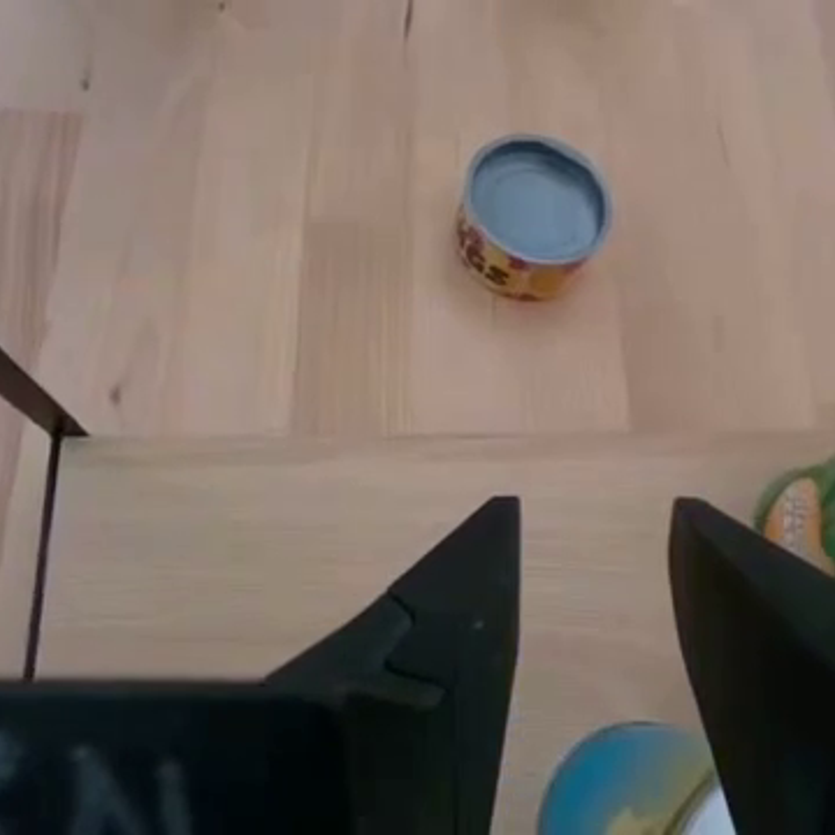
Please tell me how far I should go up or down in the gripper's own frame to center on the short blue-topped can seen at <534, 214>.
2.3 centimeters up
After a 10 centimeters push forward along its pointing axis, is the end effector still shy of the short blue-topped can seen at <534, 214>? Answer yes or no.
yes
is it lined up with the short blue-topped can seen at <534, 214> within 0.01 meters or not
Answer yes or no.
no
